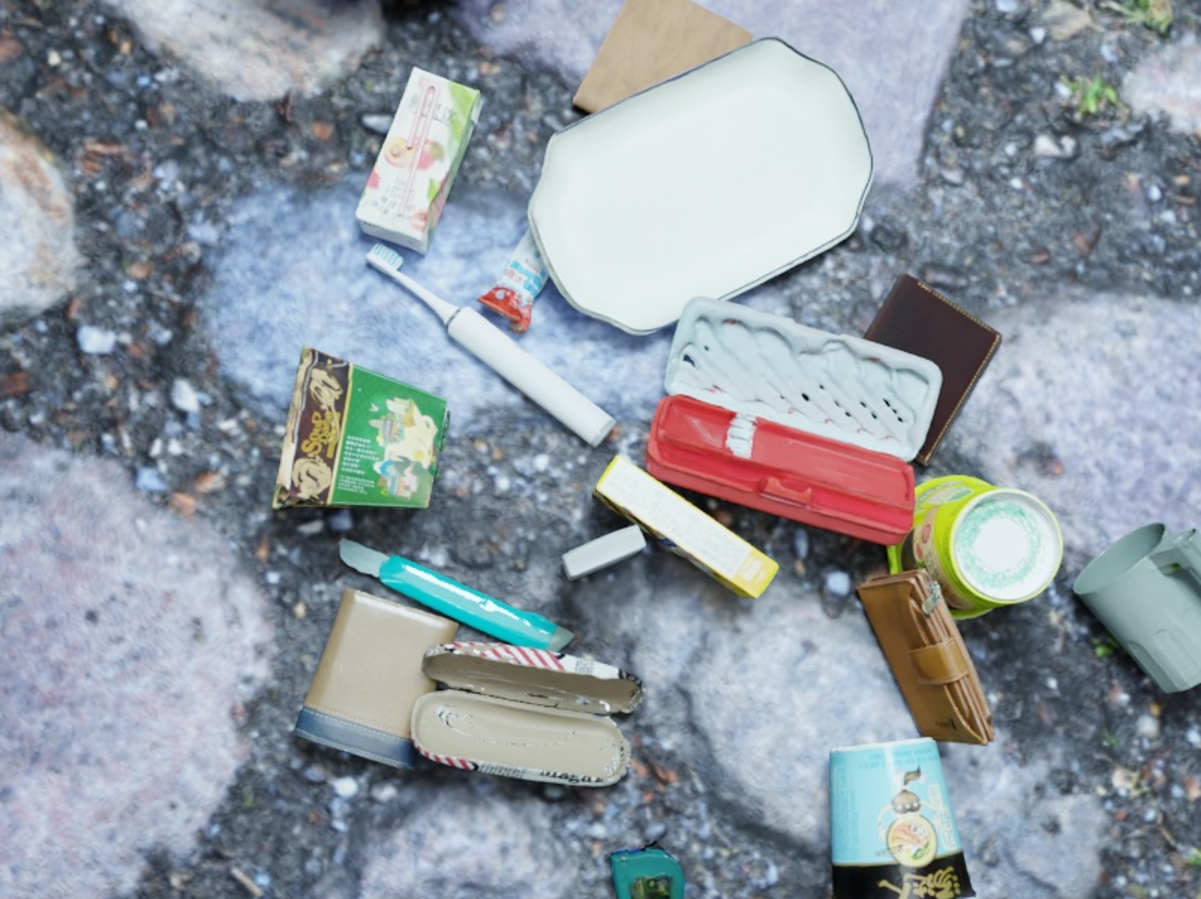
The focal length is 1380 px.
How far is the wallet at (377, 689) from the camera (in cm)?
100.0
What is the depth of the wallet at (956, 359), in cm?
105.5
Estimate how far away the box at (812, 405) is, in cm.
100.5
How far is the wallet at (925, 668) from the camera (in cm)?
99.7
